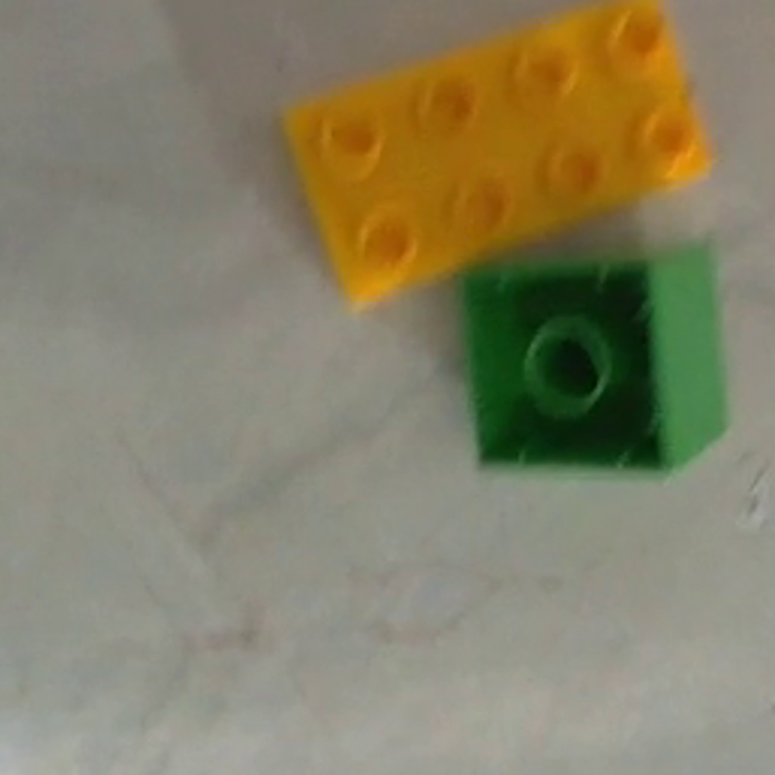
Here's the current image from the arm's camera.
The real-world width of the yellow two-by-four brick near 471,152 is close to 3.1 cm.
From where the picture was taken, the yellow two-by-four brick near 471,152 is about 18.1 cm away.
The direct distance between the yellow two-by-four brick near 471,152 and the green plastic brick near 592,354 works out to 3.6 cm.
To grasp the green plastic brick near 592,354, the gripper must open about 3.9 cm.
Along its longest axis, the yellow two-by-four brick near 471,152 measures 6.4 cm.
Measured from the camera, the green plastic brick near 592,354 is 17.9 cm away.
